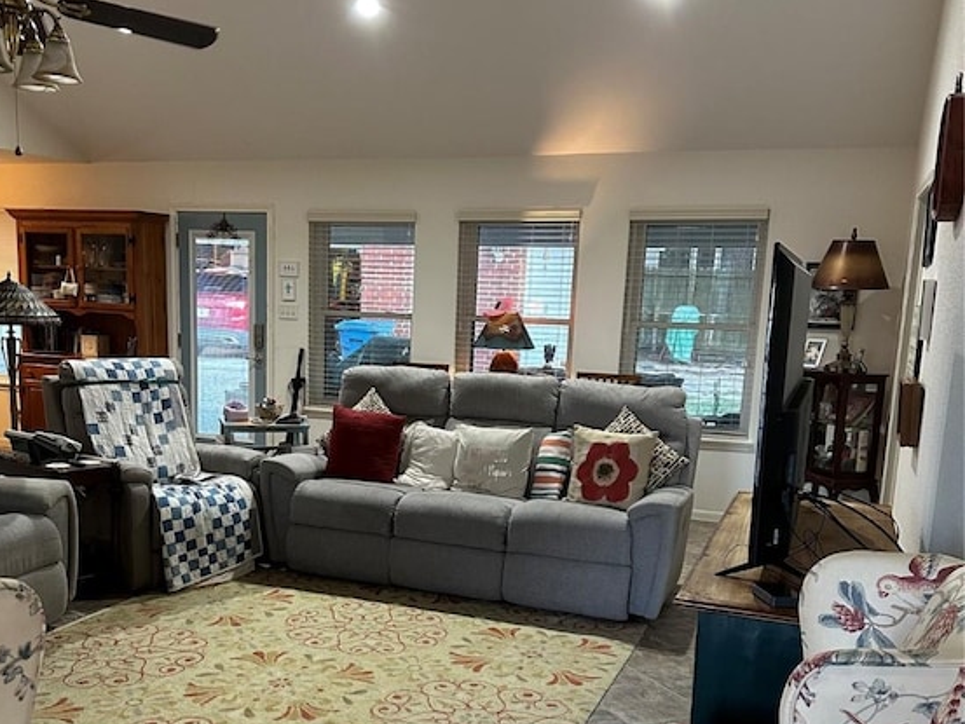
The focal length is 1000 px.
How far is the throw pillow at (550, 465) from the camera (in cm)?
489.8
